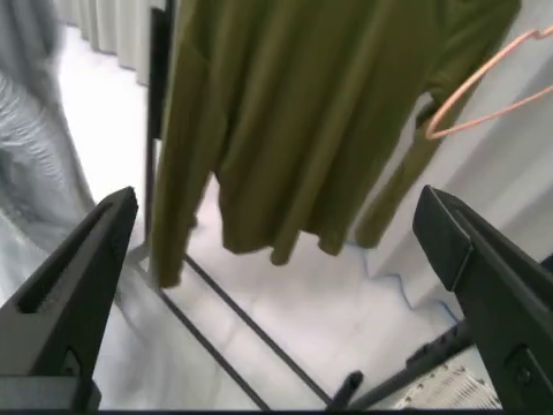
the spot at pixel [317, 134]-the spot at pixel [278, 70] closer to camera - The spot at pixel [278, 70]
camera-to-spot at pixel [235, 359] distance - 102.3 centimeters
distance camera to the spot at pixel [270, 390] - 99.5 centimeters
